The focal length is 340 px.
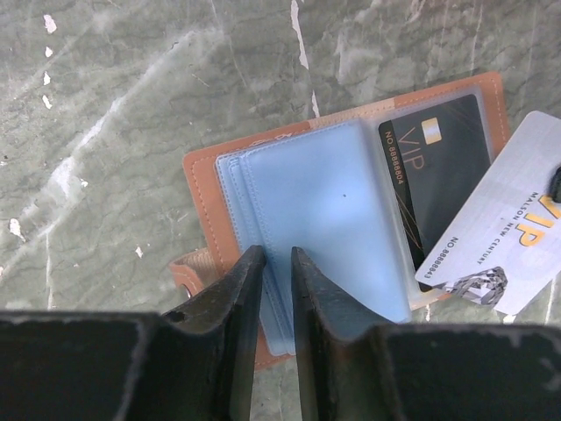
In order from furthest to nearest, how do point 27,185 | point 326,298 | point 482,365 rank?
point 27,185 > point 326,298 > point 482,365

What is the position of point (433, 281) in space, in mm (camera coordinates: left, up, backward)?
(-72, -32, -161)

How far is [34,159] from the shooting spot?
5.41 inches

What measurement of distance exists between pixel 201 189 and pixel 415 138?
0.100m

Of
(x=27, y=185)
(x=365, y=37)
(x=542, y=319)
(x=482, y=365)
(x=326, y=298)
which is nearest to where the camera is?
(x=482, y=365)

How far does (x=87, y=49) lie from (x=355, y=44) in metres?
0.117

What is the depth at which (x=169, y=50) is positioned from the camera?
145 millimetres

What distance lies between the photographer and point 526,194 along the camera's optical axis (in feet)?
0.445

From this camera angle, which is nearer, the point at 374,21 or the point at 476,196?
the point at 476,196

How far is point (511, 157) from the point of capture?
0.131m

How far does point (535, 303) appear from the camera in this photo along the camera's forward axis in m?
0.193

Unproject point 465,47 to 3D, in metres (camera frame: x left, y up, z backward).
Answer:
(-0.095, 0.084, -0.173)

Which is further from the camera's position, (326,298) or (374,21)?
(374,21)

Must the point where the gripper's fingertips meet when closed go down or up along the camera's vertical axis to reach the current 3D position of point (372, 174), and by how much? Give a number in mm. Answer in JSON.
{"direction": "up", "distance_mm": 35}

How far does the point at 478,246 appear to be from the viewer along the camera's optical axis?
150 millimetres

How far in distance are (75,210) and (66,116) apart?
3.8cm

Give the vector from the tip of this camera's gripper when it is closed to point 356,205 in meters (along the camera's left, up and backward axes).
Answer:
(-0.032, 0.022, -0.002)

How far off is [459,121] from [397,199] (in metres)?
0.049

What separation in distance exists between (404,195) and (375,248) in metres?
0.029

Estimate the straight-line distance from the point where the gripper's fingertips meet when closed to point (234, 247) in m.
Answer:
0.021

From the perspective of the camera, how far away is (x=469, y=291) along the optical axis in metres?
0.162

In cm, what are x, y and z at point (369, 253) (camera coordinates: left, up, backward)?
(-4.0, -1.8, -15.4)

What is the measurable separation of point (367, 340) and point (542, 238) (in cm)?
15.1

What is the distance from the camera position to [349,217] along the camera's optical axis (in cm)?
15.1

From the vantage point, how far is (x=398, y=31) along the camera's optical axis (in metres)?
0.165

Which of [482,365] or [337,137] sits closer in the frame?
[482,365]

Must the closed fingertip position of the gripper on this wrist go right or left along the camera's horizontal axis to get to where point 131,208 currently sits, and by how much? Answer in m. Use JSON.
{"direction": "left", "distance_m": 0.064}
